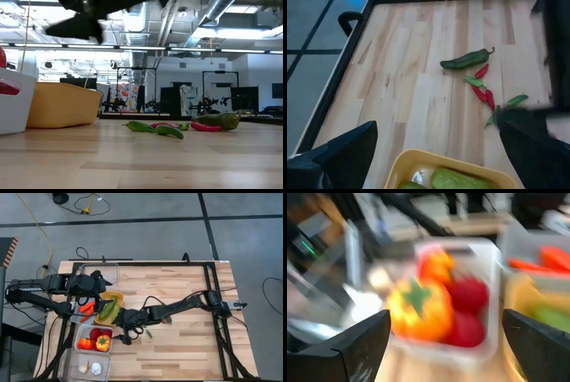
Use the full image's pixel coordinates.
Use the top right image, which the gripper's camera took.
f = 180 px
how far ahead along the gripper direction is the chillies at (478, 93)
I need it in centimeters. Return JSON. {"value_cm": 30.9}
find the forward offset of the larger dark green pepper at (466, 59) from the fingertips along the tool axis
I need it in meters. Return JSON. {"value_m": 0.368}
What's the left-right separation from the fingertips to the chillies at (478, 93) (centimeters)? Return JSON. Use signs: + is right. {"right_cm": 12.4}
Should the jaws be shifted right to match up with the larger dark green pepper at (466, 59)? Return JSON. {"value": true}
